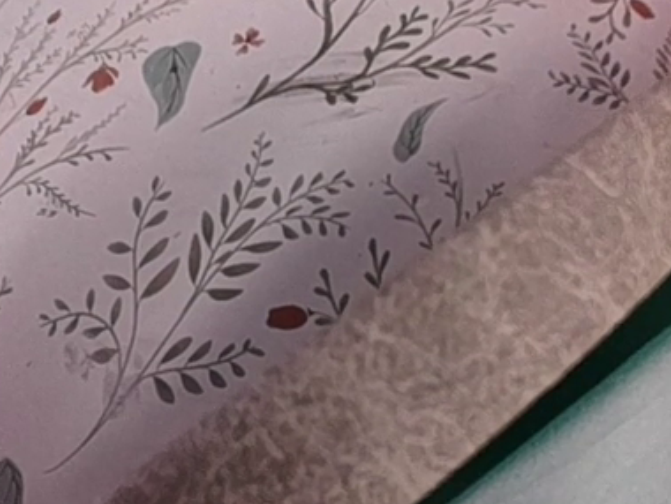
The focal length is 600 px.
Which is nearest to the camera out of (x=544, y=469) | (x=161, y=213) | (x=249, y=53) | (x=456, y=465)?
(x=456, y=465)

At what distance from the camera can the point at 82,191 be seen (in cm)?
16.4

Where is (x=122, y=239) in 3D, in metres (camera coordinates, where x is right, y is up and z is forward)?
(-0.057, 0.003, 0.156)

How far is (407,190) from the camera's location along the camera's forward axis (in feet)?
0.504

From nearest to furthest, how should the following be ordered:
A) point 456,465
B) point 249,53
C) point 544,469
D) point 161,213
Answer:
point 456,465, point 544,469, point 161,213, point 249,53

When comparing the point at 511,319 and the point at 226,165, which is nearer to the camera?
the point at 511,319

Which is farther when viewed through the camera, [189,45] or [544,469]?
[189,45]

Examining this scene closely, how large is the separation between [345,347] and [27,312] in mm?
130

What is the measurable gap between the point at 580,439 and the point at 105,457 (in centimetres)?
10.7

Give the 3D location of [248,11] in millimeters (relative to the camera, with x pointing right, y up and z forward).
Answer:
(-30, 79, 188)

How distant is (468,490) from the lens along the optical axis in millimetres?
105

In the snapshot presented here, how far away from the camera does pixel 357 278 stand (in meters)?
0.144

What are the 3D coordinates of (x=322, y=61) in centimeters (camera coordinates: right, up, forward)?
(-0.5, 5.7, 17.5)

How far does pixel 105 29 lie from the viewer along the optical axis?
7.58 inches

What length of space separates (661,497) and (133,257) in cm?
13.9

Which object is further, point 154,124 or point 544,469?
point 154,124

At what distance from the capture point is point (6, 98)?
185mm

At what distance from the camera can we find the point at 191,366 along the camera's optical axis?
0.139 m

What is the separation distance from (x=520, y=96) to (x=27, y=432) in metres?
0.162

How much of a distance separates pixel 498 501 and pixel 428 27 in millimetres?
139

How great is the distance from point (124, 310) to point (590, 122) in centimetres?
13.7

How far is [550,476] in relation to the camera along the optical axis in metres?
0.110

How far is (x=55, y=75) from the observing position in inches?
7.32
